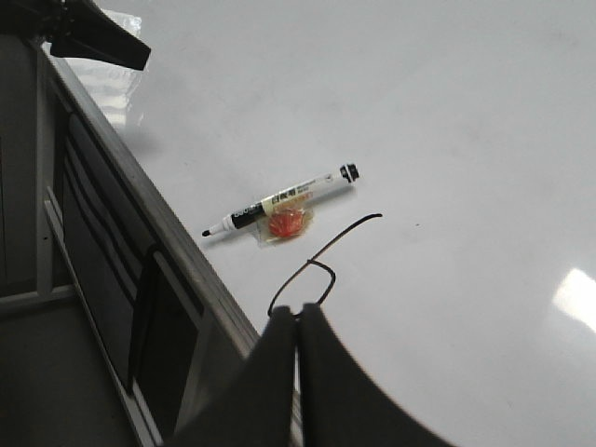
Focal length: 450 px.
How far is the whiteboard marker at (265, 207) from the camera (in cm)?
38.6
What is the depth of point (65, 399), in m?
1.120
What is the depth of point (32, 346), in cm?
121.3
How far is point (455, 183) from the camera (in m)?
0.348
